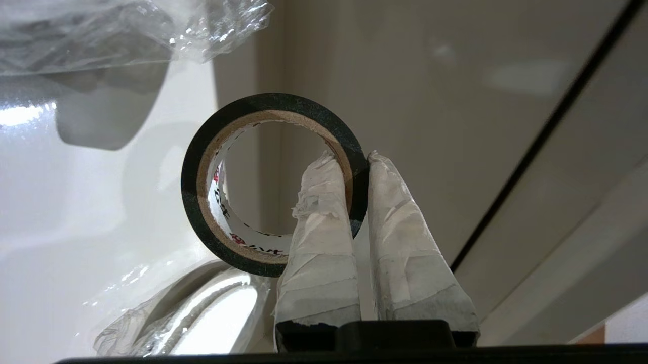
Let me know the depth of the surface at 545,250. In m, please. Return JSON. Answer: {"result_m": 0.179}
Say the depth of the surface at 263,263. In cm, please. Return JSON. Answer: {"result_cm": 13.0}
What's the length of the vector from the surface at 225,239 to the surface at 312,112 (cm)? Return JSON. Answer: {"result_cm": 6.0}
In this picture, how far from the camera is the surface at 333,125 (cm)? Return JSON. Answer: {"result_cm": 11.9}
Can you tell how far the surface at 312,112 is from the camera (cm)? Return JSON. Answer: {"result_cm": 12.0}
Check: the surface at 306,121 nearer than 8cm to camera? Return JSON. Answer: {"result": false}
